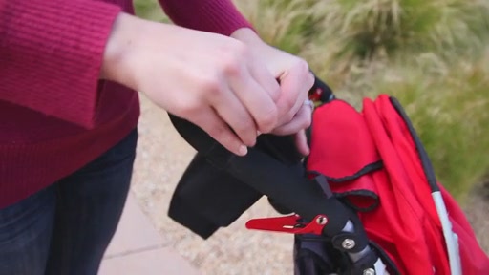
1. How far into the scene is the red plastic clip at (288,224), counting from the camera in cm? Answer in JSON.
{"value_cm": 94.9}
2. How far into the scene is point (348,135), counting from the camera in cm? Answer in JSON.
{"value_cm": 108.2}
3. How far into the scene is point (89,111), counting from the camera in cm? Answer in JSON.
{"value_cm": 70.8}
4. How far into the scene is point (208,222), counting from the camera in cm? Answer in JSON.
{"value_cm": 98.7}
